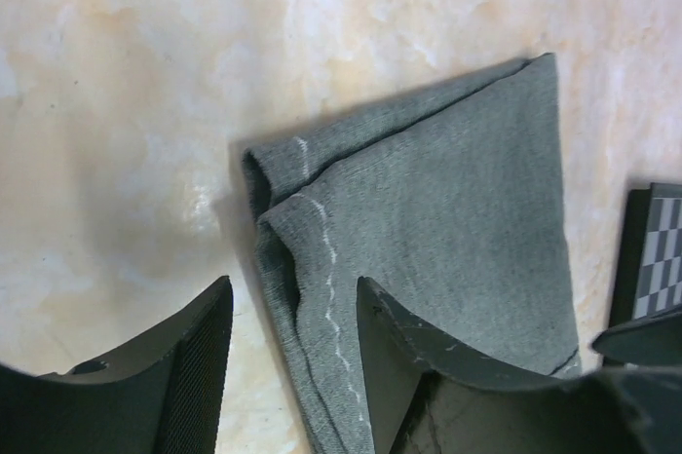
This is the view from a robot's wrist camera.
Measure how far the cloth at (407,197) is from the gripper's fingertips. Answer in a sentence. Right now, the cloth is 10.0 cm from the gripper tips.
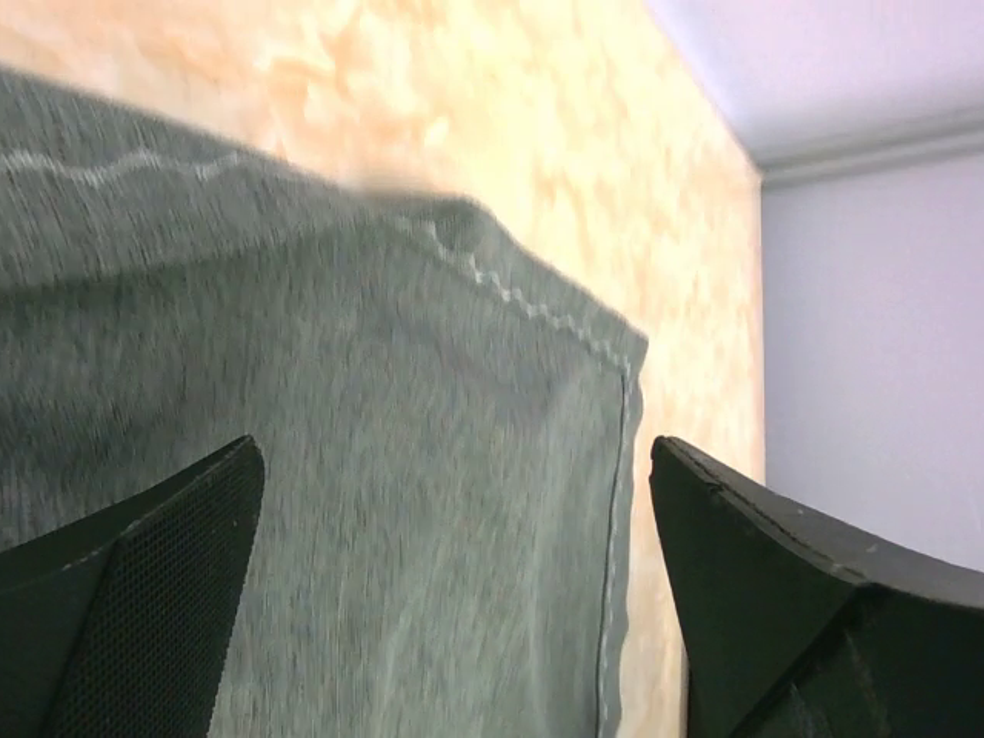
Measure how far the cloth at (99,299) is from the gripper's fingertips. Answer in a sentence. Right now, the cloth is 8.4 cm from the gripper tips.
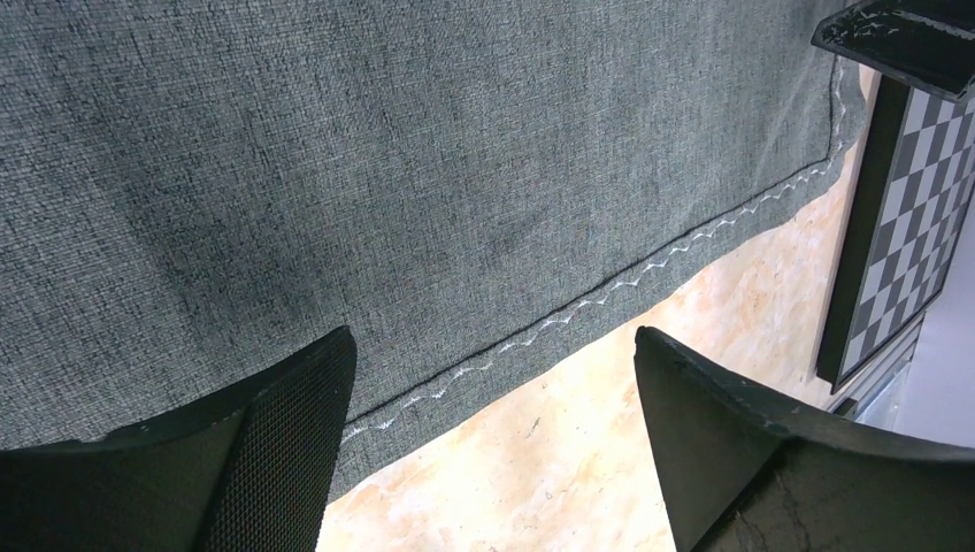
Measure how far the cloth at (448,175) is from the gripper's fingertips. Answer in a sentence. Right now, the cloth is 6.0 cm from the gripper tips.
